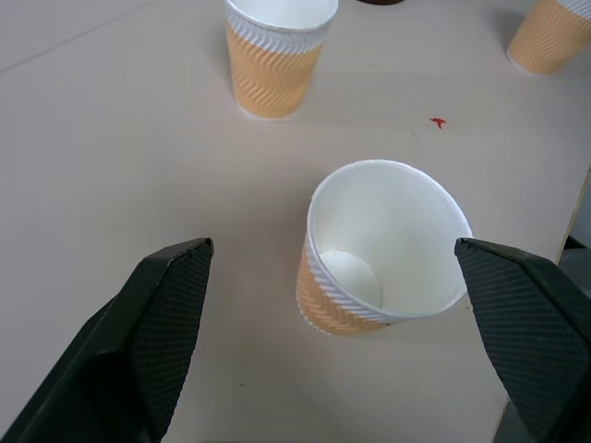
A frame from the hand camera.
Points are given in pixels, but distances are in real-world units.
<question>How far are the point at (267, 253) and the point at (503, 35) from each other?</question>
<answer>About 0.374 metres apart.</answer>
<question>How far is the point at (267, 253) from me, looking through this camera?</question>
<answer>About 0.231 metres from the camera.</answer>
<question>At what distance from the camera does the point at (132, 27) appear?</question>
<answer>Somewhere near 0.312 metres.</answer>
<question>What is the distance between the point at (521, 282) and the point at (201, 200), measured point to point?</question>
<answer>Close to 0.201 metres.</answer>
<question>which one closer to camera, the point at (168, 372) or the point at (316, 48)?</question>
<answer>It's the point at (168, 372).</answer>
